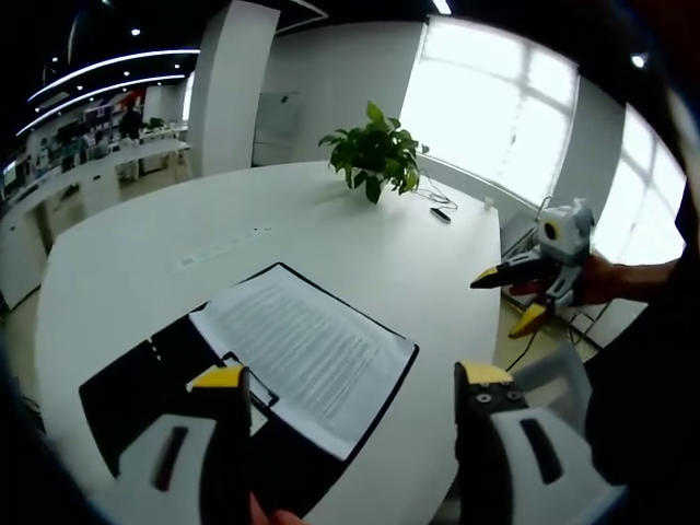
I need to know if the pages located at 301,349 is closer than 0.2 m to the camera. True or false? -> False.
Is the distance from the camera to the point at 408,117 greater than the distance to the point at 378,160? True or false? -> True.
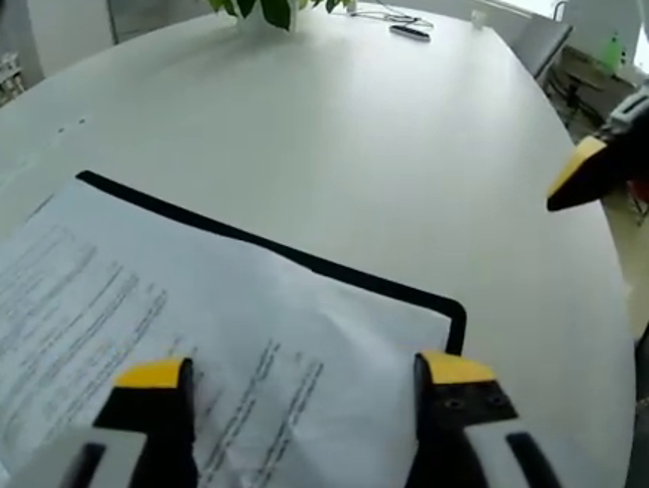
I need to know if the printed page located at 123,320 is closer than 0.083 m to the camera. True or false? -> False.
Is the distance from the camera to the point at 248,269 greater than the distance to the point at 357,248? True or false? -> False.
